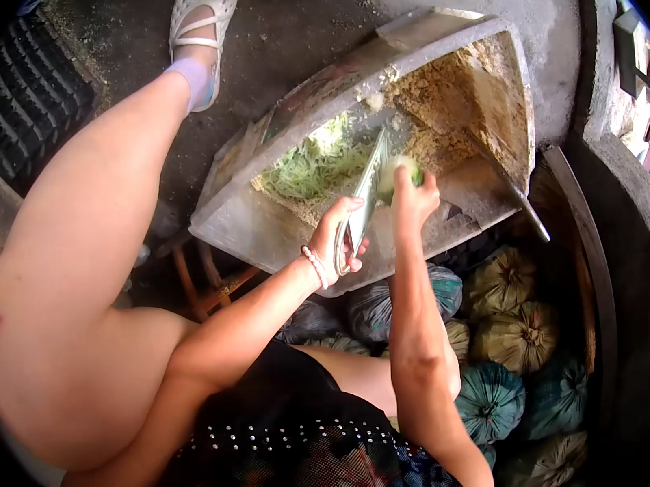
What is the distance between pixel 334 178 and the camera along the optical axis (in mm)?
496

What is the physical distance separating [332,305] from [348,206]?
0.776 metres

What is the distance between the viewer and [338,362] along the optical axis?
397 mm

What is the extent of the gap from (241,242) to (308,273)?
0.155m

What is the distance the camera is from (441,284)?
745 millimetres

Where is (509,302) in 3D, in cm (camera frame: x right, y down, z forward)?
(68.6, 22.4, 72.4)

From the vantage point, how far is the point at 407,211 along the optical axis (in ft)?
1.086

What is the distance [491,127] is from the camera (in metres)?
0.343

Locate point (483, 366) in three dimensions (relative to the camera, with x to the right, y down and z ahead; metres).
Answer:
(0.533, 0.419, 0.642)

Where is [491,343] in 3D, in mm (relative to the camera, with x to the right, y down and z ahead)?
(572, 352, 671)

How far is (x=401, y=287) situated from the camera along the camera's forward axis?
0.340m

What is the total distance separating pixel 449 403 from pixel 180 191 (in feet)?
2.022

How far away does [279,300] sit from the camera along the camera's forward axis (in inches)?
10.69

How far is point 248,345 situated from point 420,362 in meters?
0.220

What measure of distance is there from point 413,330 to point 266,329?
19.4cm

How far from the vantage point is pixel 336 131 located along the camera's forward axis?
14.83 inches

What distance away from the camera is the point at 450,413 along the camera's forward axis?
0.202 metres

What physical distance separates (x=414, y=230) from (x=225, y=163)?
0.315 m
